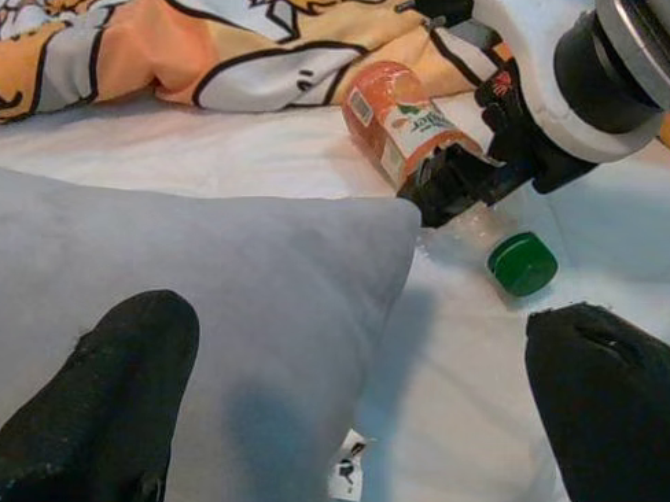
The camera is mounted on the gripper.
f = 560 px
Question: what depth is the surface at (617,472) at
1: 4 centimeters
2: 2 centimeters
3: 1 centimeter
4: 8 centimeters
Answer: 4: 8 centimeters

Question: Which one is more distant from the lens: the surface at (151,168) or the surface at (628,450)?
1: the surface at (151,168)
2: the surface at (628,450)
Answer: 1: the surface at (151,168)

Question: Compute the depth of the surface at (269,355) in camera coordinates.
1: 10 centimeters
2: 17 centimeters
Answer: 2: 17 centimeters

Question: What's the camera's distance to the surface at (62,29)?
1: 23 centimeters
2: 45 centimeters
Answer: 2: 45 centimeters

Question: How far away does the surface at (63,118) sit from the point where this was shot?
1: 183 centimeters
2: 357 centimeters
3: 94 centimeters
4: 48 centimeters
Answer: 4: 48 centimeters

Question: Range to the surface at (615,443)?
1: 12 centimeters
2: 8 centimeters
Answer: 2: 8 centimeters

